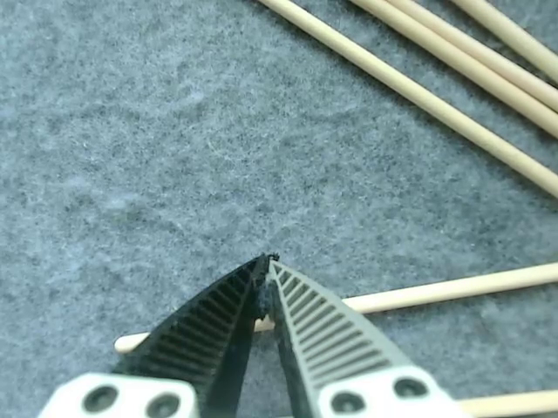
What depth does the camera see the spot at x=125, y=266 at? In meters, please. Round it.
About 0.14 meters from the camera.

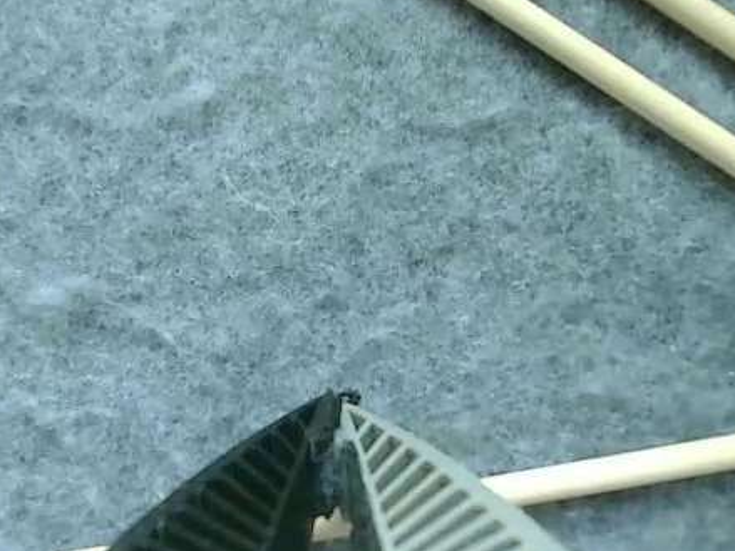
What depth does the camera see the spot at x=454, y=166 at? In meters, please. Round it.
About 0.14 meters from the camera.

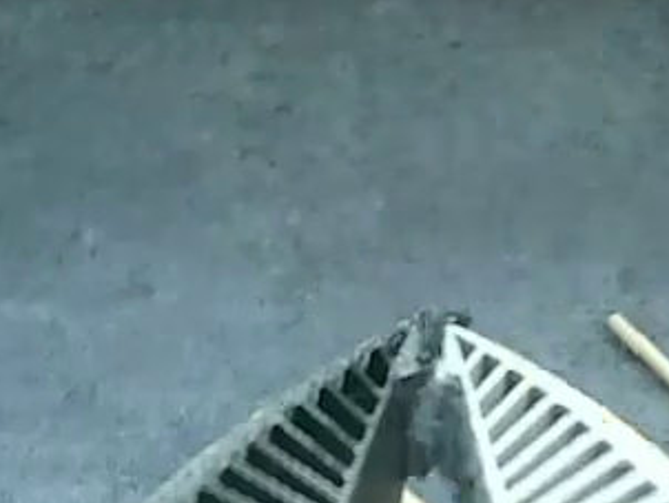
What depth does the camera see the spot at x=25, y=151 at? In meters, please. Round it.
About 0.39 meters from the camera.

